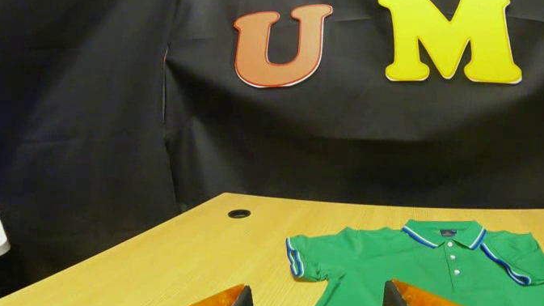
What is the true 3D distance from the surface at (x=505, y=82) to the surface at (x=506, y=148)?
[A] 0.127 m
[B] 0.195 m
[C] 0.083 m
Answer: [B]
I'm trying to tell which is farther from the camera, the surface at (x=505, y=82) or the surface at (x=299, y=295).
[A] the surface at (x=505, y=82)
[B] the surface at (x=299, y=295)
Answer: [A]
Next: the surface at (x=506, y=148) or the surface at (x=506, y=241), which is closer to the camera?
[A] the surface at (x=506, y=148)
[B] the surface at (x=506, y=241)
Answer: [B]
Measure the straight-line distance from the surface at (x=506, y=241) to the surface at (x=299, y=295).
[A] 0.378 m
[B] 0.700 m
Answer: [A]
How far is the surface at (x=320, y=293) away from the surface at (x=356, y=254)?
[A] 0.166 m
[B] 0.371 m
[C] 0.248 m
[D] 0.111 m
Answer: [D]
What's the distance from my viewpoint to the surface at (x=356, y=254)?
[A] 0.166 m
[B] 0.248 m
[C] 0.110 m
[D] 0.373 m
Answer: [D]
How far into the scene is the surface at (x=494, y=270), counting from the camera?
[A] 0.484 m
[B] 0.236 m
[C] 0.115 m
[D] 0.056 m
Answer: [B]
